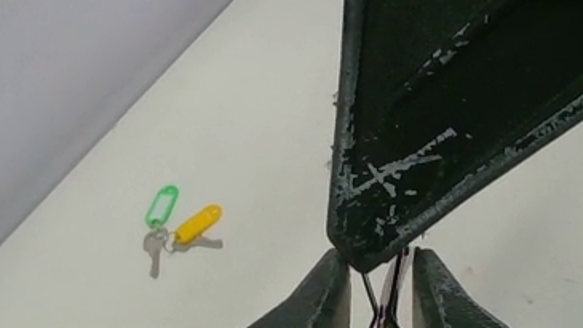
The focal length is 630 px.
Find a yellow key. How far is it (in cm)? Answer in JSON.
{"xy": [208, 218], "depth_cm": 56.8}
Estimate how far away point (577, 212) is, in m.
0.457
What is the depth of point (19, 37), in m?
0.627
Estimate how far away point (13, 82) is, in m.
0.634
